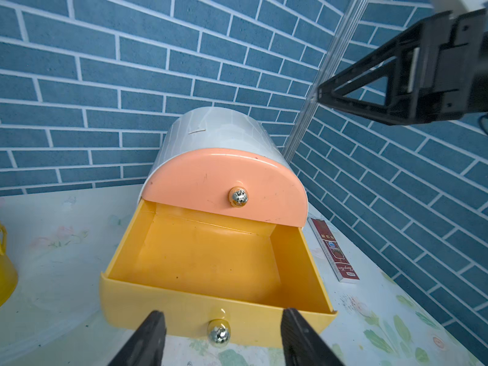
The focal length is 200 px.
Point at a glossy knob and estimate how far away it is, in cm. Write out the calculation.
Pixel: (218, 327)
Endpoints: (207, 333), (230, 333)
Span in pixels = 230 - 207 = 23 px
Actual span ≈ 2.2 cm
Depth = focal length × actual span / span in pixels = 200 × 2.2 / 23 = 19.1 cm
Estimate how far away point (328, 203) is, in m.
0.722
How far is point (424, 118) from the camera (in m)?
0.163
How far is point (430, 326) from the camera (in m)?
0.462
